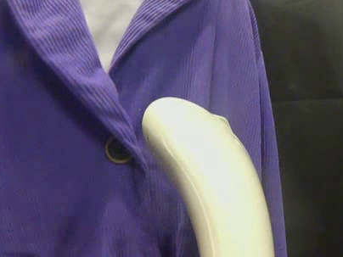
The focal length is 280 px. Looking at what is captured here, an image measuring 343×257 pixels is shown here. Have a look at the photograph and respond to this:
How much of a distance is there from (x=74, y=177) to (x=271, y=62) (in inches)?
30.23

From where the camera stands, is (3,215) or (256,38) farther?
(256,38)

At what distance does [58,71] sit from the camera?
0.169 m

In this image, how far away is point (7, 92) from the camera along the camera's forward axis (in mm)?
170

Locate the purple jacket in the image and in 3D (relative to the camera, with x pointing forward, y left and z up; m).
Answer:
(27, 158), at (0.171, 0.100, -0.021)

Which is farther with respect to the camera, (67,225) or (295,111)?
(295,111)

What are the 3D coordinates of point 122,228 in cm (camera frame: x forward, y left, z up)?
(18.6, 3.9, -8.0)

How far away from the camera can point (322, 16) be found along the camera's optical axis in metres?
0.664

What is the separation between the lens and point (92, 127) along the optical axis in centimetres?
18.9

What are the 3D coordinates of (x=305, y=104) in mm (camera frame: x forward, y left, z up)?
(665, -344, 78)

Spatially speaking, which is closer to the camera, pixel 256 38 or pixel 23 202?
pixel 23 202

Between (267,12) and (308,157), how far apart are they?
23.83 inches

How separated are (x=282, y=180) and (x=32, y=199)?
2.136 ft

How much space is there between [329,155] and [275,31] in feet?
1.641

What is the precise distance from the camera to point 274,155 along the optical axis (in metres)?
0.293

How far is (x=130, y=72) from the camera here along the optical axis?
0.702ft

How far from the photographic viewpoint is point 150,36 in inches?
8.75

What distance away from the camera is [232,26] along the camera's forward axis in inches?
10.80

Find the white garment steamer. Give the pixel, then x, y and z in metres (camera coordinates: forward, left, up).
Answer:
(222,243), at (0.105, -0.020, -0.055)
